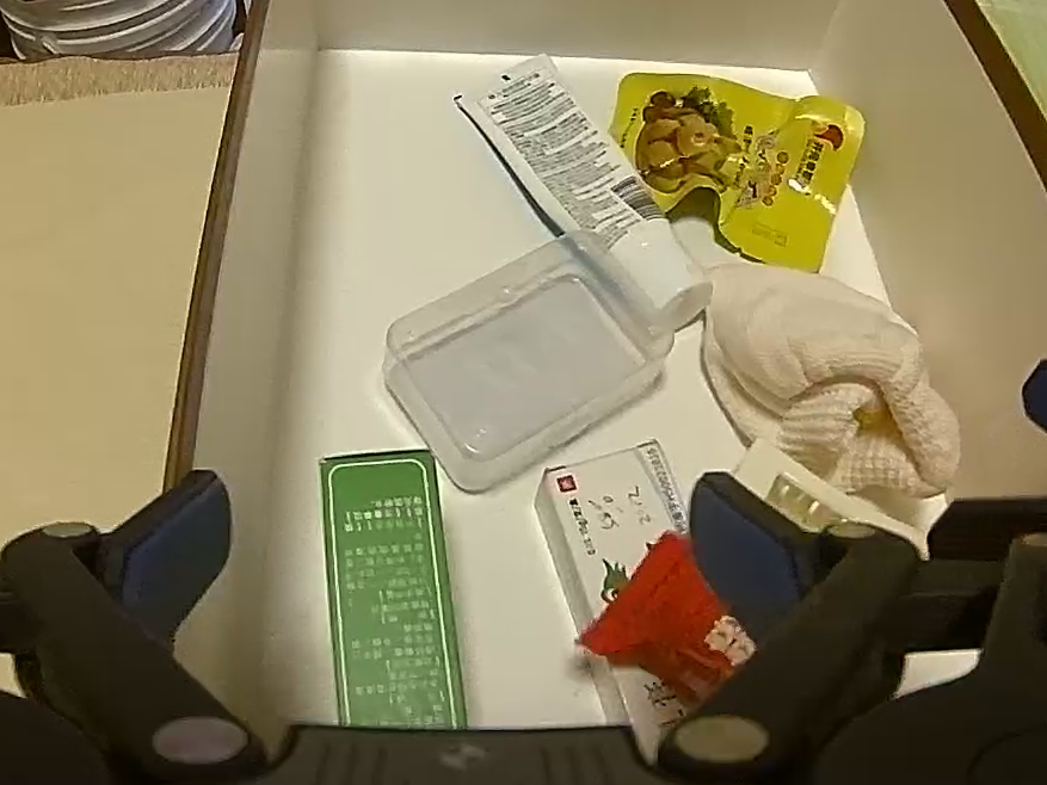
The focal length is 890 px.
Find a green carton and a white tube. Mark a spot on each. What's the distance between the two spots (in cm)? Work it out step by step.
Green carton: pixel (394, 588), depth: about 20.6 cm
White tube: pixel (580, 183), depth: about 33.8 cm
Offset across the image: about 12.6 cm
Depth offset = 33.8 - 20.6 = 13.2 cm
Straight-line distance = sqrt(offset across the image^2 + depth offset^2) = sqrt(12.6^2 + 13.2^2) = 18.2 cm
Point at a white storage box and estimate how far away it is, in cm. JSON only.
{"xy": [247, 111], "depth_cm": 22.5}
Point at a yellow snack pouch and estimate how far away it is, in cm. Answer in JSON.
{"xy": [737, 159], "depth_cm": 34.6}
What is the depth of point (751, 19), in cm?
37.7
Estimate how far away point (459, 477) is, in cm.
28.1
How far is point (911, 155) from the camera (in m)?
0.312
